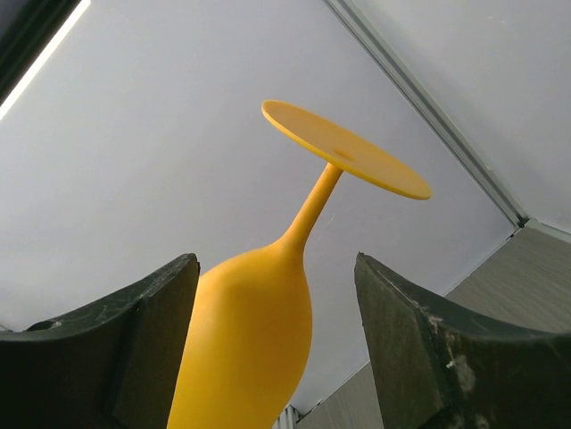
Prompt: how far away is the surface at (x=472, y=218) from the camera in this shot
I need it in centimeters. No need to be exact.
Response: 79

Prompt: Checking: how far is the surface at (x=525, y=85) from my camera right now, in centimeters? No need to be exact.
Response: 44

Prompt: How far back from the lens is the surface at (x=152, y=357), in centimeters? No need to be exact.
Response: 10

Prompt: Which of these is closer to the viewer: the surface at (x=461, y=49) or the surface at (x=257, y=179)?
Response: surface at (x=461, y=49)

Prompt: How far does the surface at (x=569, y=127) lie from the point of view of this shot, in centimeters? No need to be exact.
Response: 44

